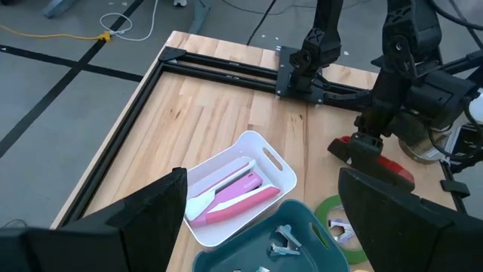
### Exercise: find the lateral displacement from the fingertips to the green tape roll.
About 7.3in right, I think.

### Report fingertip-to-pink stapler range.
Looks like 13.6in.

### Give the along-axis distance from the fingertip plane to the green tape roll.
9.0in.

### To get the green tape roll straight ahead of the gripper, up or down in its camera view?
It's down.

